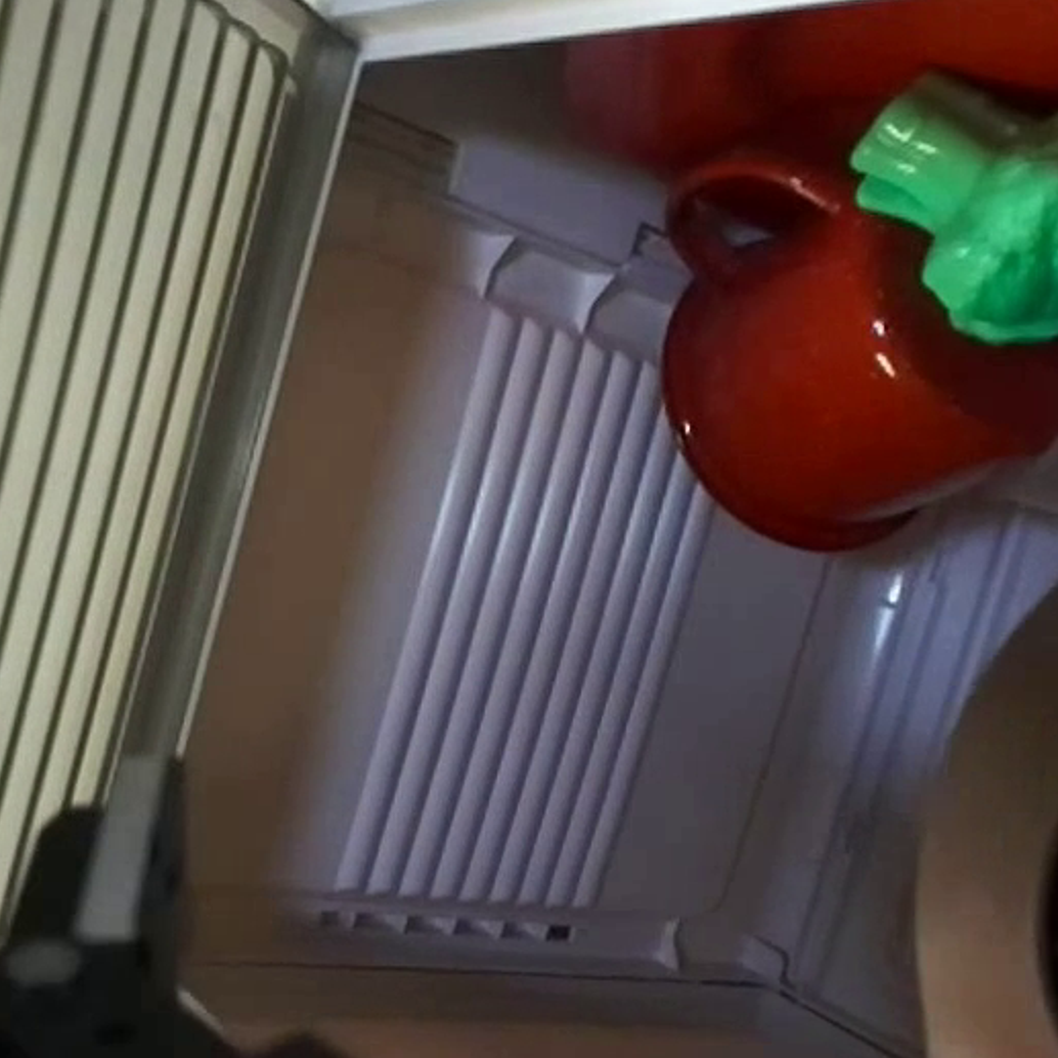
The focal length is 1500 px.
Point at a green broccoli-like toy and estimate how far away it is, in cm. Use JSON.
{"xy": [1028, 193], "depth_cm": 31.3}
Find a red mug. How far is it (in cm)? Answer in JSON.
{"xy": [846, 408], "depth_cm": 37.1}
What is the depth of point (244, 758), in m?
0.413
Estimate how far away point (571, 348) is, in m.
0.432
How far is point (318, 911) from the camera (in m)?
0.450
